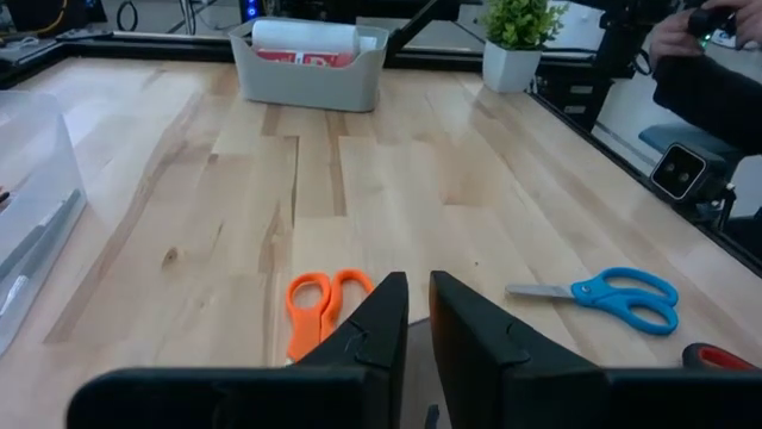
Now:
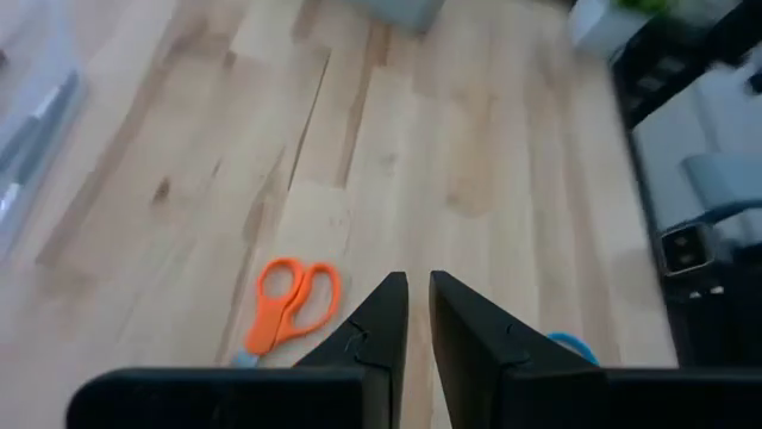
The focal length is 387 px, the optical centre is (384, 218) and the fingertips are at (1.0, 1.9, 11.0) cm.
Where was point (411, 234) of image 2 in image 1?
[423, 231]
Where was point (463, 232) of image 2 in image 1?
[472, 222]
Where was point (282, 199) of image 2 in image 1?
[289, 235]
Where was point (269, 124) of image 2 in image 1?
[260, 190]
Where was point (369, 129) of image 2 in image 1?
[351, 173]
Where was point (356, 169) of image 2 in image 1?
[351, 201]
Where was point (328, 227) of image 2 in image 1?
[340, 244]
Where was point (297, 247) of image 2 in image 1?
[315, 265]
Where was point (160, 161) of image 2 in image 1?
[165, 236]
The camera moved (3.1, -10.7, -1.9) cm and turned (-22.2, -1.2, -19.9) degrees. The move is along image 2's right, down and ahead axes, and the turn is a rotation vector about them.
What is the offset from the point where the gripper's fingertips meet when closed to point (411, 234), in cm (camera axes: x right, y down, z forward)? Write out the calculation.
Same point in image 1: (423, 231)
Lens distortion: small
Without the rotation = (423, 231) rotated by (22.2, 1.2, 19.9) degrees = (454, 93)
Disparity in y = 93 - 234 = -141 px
Pixels from centre = 93 - 218 = -125 px
Depth = (focal length * move down - pixels from centre * move ahead) / disparity = (387 * (-10.7) - (-125) * (-1.9)) / (-141) = (-4140.9 - 237.5) / (-141) = -4378.4 / (-141) = 31.1 cm
Right of the camera = (x - centre x) * depth / focal length = (411 - 384) * 31.1 / 387 = 2.2 cm
Down from the camera = (y - centre y) * depth / focal length = (234 - 218) * 31.1 / 387 = 1.3 cm
Offset = (right, down, depth) - fingertips = (2.2, 1.3, 31.1) - (1.0, 1.9, 11.0) = (1.2, -0.6, 20.1) cm
If I closed now, would that point be between the fingertips? no
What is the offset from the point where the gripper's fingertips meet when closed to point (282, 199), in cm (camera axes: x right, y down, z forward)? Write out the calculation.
Same point in image 1: (289, 235)
Lens distortion: small
Without the rotation = (289, 235) rotated by (22.2, 1.2, 19.9) degrees = (318, 47)
Disparity in y = 47 - 199 = -152 px
Pixels from centre = 47 - 218 = -171 px
Depth = (focal length * move down - pixels from centre * move ahead) / disparity = (387 * (-10.7) - (-171) * (-1.9)) / (-152) = (-4140.9 - 324.9) / (-152) = -4465.8 / (-152) = 29.4 cm
Right of the camera = (x - centre x) * depth / focal length = (282 - 384) * 29.4 / 387 = -7.7 cm
Down from the camera = (y - centre y) * depth / focal length = (199 - 218) * 29.4 / 387 = -1.4 cm
Offset = (right, down, depth) - fingertips = (-7.7, -1.4, 29.4) - (1.0, 1.9, 11.0) = (-8.7, -3.3, 18.4) cm
If I closed now, would that point be between the fingertips? no
